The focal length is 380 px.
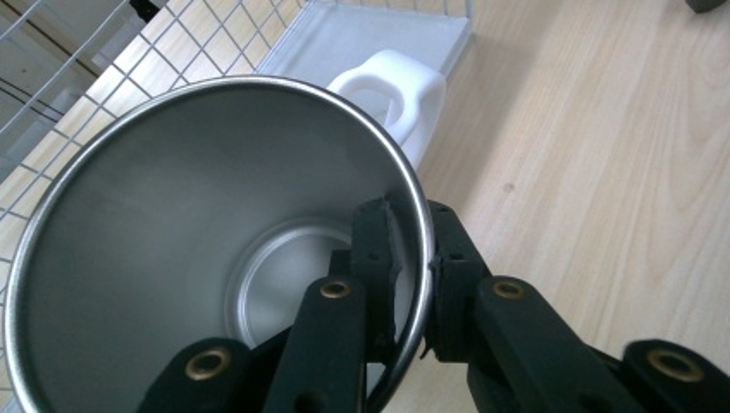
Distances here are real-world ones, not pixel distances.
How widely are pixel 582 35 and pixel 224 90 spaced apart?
252 mm

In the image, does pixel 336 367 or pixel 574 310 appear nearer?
pixel 336 367

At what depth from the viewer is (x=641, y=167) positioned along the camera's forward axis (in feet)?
0.667

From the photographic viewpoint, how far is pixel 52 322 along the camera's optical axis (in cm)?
9.6

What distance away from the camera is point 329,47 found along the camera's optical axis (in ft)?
0.972

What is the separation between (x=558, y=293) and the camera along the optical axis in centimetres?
18.7

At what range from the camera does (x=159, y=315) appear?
13.5 cm

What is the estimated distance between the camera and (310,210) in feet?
0.542

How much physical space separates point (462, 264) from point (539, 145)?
178mm

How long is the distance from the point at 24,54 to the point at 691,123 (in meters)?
1.663

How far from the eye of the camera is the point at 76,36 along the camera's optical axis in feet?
4.266

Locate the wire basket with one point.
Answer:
(78, 104)

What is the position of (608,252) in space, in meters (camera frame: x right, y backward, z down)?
(0.124, -0.189, 0.023)

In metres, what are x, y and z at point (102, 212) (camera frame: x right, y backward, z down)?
(-0.081, -0.114, 0.002)

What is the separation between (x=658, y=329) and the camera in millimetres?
170

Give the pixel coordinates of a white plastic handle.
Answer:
(396, 95)

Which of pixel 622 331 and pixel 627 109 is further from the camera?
pixel 627 109

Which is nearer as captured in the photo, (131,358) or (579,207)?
(131,358)

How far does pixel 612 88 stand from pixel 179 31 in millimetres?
400
